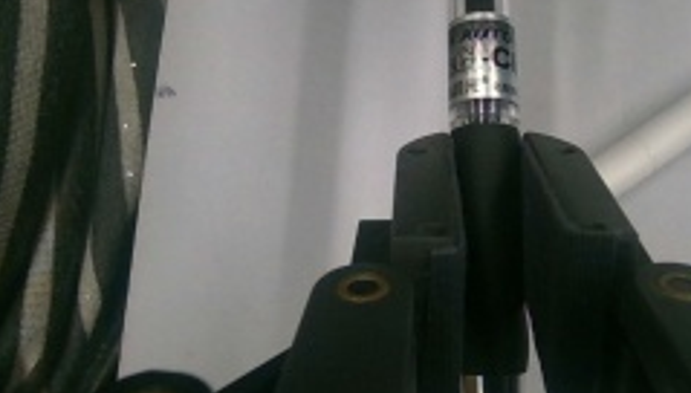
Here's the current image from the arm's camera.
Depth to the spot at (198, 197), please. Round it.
19 cm
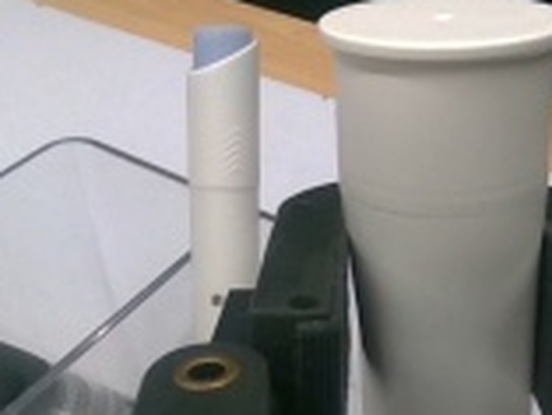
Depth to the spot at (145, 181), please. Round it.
16 cm
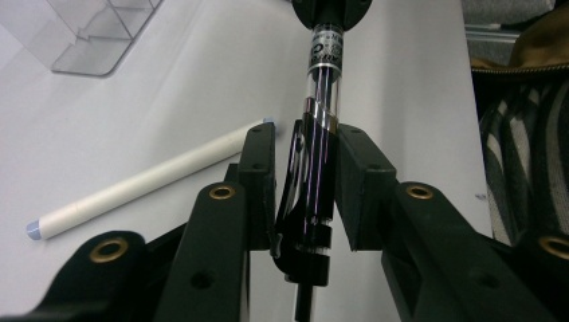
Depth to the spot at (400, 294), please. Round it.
7 cm
